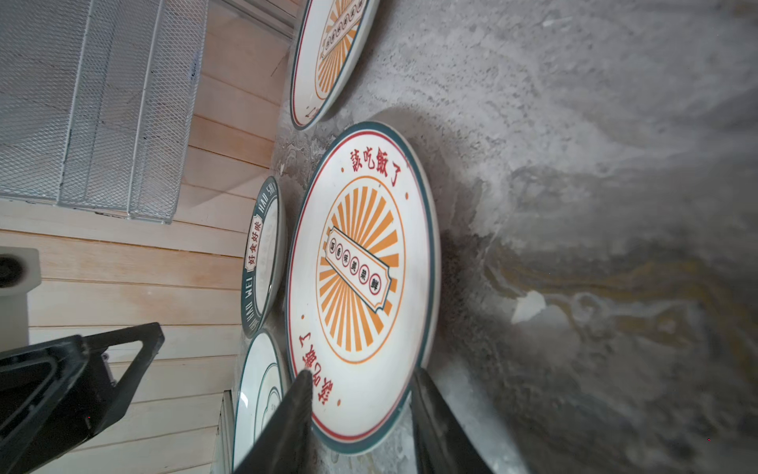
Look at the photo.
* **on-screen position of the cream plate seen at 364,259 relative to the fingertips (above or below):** Above
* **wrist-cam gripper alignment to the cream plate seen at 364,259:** Right by 0.4 centimetres, up by 0.0 centimetres
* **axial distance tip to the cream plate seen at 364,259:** 7.8 centimetres
